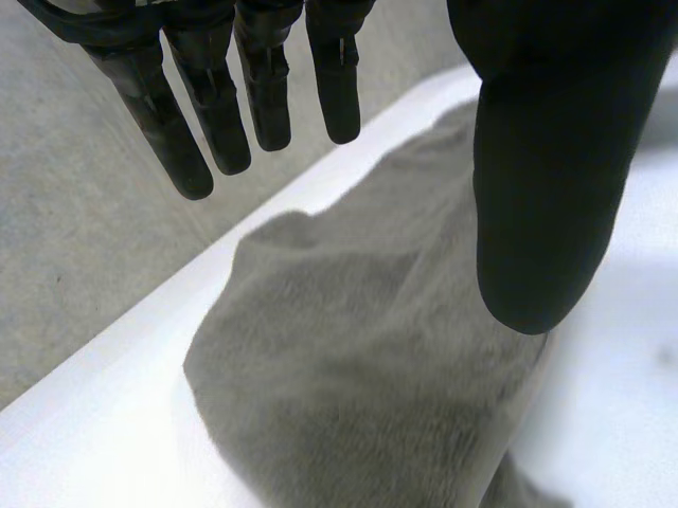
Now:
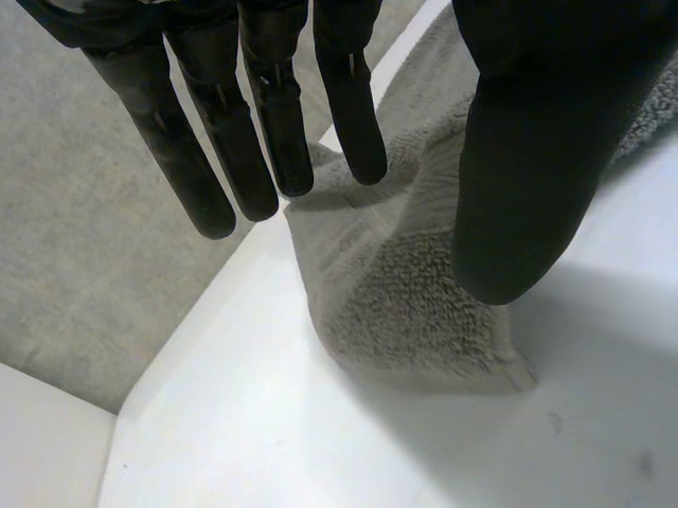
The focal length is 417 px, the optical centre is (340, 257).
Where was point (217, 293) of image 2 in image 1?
[31, 407]
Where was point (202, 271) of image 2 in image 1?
[25, 373]
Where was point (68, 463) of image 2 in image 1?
out of view
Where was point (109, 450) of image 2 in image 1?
out of view
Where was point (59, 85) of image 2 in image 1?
out of view
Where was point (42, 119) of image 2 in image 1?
out of view
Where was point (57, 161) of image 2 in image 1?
out of view
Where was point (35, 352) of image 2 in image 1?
out of view
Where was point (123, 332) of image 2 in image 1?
out of view
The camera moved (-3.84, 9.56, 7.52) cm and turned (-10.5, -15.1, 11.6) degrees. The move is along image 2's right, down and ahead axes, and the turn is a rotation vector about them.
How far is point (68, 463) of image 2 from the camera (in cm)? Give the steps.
Match in image 1: out of view, so can't triangulate
Depth by eye ≈ 44.8 cm
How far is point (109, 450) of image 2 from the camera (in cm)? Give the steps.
Match in image 1: out of view, so can't triangulate
Depth by eye ≈ 50.7 cm
